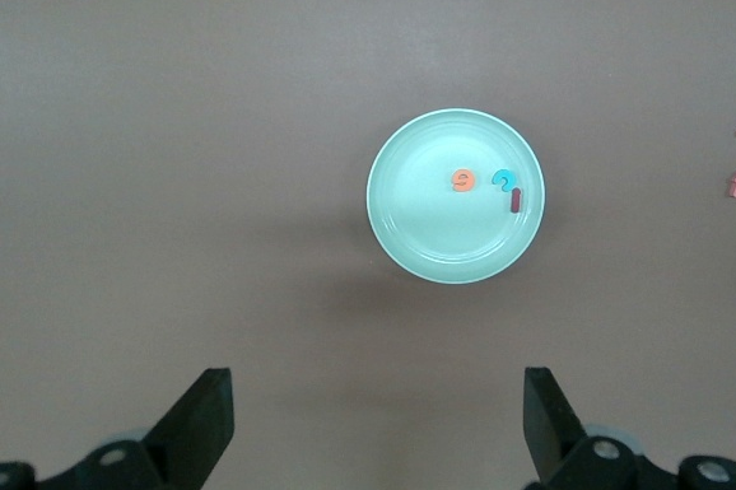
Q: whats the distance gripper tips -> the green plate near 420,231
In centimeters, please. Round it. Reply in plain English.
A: The gap is 41 cm.
